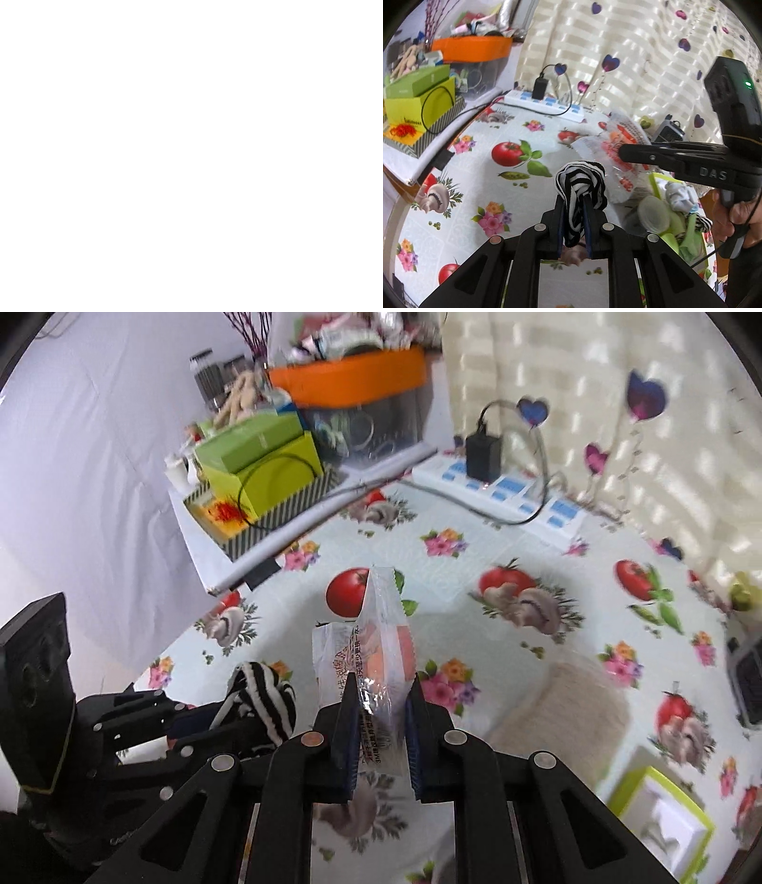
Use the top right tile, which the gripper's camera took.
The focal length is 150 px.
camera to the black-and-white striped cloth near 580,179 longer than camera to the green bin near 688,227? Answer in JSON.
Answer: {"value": false}
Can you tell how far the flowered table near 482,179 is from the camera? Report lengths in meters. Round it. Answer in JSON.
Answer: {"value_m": 0.21}
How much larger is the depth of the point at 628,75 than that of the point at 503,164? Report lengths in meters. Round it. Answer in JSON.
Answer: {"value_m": 0.18}
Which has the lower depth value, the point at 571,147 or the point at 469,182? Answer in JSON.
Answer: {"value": "point at 469,182"}
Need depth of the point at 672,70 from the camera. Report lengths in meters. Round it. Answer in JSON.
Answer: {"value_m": 0.39}
